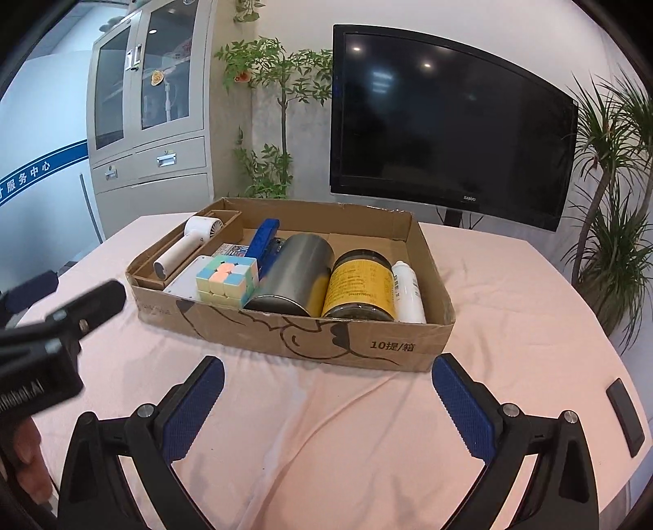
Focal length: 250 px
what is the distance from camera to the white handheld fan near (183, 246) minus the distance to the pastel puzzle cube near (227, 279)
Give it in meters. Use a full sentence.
Relative to the camera, the white handheld fan near (183, 246) is deeper than the pastel puzzle cube near (227, 279) by 0.089 m.
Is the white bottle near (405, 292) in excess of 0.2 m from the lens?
yep
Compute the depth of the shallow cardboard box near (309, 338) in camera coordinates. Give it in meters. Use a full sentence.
From the lens, the shallow cardboard box near (309, 338) is about 0.241 m away.
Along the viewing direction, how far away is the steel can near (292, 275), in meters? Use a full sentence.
The steel can near (292, 275) has a depth from the camera of 0.275 m.
